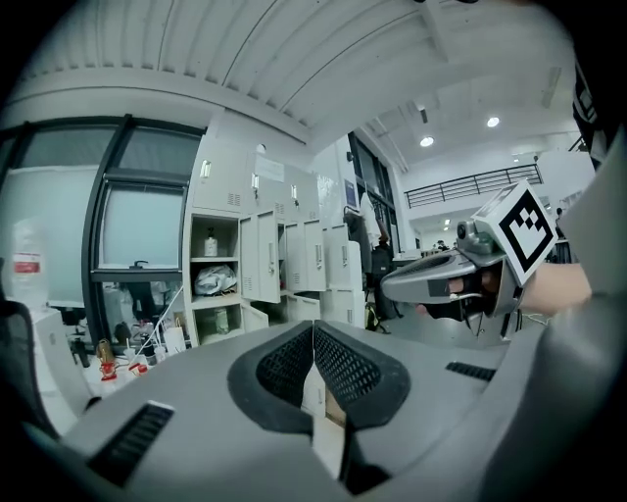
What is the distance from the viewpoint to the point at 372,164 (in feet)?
15.127

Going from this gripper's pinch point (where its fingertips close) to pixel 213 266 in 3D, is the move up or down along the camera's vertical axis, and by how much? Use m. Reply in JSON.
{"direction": "down", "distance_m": 0.052}

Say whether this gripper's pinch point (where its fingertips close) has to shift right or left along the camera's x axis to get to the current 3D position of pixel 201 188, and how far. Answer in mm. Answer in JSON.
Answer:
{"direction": "left", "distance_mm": 571}

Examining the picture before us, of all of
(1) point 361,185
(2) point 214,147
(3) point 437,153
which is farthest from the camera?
(3) point 437,153

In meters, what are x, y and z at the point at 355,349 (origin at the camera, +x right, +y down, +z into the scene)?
(0.022, 0.053, 0.068)

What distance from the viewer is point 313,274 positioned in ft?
2.819

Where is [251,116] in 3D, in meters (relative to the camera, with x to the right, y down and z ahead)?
(-0.675, -1.455, 1.237)

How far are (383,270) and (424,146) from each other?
20.595ft

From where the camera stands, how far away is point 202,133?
1182 millimetres

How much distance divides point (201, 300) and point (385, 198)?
540.9 cm

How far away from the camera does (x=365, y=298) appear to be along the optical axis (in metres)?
2.134

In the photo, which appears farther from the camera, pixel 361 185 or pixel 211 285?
pixel 361 185

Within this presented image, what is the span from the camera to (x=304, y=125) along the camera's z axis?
1.688m

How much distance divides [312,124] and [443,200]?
6183 mm

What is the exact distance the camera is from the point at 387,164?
518.1 cm

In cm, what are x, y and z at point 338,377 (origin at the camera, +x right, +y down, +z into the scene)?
(1.6, 8.0, 7.4)

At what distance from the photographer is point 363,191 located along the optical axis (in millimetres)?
3506

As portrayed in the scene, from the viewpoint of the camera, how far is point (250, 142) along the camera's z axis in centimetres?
127.1

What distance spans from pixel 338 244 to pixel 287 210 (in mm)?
424

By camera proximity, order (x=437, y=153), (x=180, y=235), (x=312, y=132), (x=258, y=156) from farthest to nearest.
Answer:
(x=437, y=153)
(x=312, y=132)
(x=180, y=235)
(x=258, y=156)

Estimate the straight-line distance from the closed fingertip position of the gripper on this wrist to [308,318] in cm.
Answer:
77.4

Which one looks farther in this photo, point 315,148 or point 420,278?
point 315,148

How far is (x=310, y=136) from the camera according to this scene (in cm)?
177.2

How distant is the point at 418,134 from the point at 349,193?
15.718ft

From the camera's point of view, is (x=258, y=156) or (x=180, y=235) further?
(x=180, y=235)

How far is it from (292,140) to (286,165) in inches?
40.46

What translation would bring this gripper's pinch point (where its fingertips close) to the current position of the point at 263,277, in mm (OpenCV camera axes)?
(-240, 82, 554)
